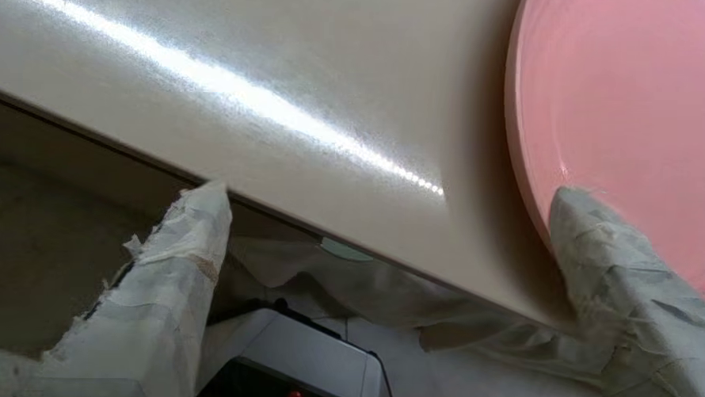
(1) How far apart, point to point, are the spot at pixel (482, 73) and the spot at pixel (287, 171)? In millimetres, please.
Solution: approximately 94 mm
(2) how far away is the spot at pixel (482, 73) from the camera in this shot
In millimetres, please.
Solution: approximately 220 mm
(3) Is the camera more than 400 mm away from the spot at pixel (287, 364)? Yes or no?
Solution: yes
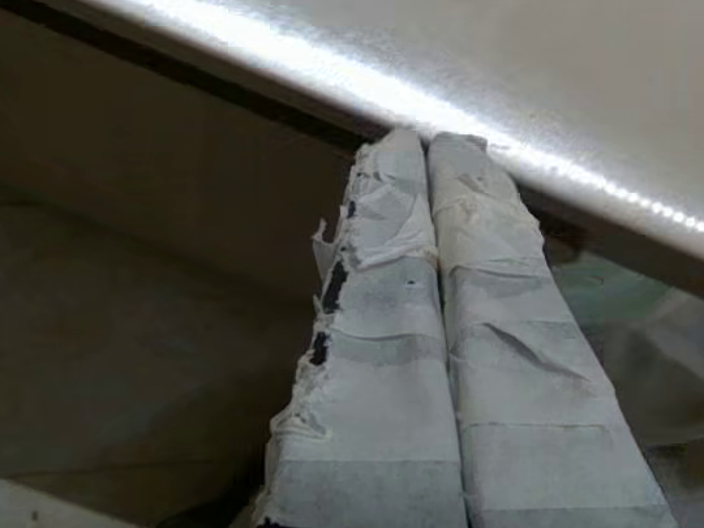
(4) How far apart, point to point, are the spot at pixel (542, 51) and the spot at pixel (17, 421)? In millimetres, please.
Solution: approximately 927 mm
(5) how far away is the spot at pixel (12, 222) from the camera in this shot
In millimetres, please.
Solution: approximately 1021 mm
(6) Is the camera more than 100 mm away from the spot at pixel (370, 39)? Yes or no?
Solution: yes
